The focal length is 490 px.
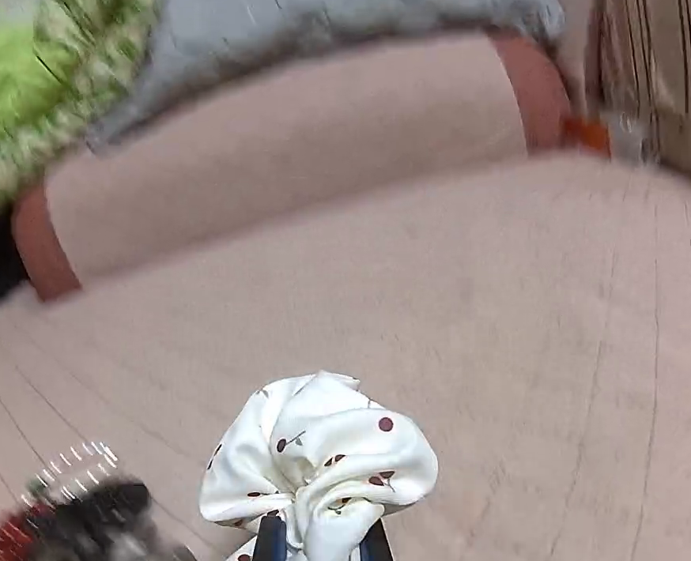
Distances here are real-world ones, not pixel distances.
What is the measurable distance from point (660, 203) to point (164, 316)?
1.627ft

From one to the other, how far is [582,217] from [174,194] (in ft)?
1.51

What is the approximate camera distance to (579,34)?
0.57m

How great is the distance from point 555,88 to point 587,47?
86mm

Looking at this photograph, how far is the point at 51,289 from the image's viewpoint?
0.60m

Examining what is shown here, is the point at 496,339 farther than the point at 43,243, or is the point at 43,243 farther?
the point at 43,243

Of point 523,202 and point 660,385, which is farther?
point 523,202

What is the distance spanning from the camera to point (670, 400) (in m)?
0.21

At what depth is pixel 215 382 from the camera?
1.028 feet

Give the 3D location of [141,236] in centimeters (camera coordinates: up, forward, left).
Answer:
(6.7, 59.1, 26.0)

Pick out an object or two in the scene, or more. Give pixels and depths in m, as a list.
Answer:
- white scrunchie [323,460]: 0.107 m

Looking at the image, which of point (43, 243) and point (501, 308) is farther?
point (43, 243)

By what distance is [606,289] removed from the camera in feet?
1.00

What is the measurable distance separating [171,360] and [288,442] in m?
0.27

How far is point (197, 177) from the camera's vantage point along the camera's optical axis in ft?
1.90

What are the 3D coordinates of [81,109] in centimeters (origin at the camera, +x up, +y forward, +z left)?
(25.3, 56.0, 34.0)

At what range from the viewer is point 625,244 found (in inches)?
13.97

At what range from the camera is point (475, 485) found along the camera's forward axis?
19.9 centimetres
